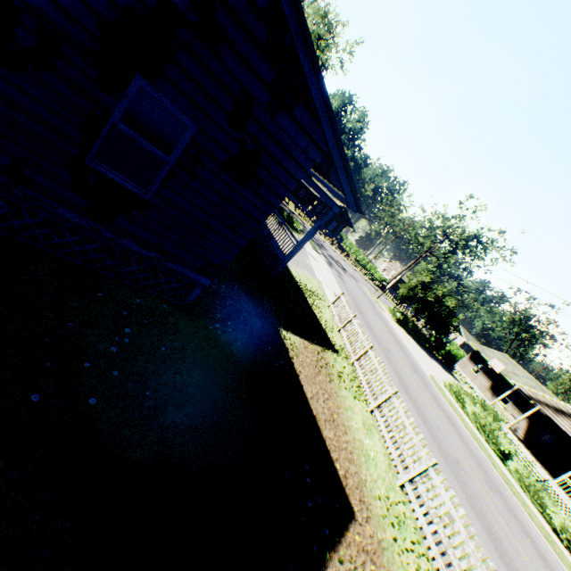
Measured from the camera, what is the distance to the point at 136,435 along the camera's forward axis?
158 inches

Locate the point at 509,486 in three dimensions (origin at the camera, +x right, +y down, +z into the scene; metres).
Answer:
(12.66, 11.35, 16.11)

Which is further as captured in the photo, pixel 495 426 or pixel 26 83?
pixel 495 426

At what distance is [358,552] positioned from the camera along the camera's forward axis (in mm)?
5273

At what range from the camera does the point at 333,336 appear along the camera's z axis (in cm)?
1333

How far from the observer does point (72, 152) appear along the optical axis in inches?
174

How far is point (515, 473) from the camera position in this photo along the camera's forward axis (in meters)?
18.5

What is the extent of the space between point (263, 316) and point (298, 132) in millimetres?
6019

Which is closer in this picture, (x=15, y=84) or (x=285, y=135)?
(x=15, y=84)

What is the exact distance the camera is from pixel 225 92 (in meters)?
4.56

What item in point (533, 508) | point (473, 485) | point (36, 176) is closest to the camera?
point (36, 176)

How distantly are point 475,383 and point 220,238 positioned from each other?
42.1 meters

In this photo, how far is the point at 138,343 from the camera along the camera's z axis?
5086mm

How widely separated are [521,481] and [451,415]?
5.27 meters

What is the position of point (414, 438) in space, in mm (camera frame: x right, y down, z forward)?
(3799, 4509, 8414)

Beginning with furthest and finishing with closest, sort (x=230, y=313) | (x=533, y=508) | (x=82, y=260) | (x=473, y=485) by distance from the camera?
(x=533, y=508)
(x=473, y=485)
(x=230, y=313)
(x=82, y=260)

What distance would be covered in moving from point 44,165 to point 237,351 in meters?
5.15

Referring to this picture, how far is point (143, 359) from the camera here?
16.3 feet

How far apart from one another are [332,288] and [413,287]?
60.7 ft

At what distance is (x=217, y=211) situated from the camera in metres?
5.71

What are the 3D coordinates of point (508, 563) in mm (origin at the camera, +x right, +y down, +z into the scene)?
(7290, 9065, 9312)

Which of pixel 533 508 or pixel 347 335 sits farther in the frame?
pixel 533 508

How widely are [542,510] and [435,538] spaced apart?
55.5ft
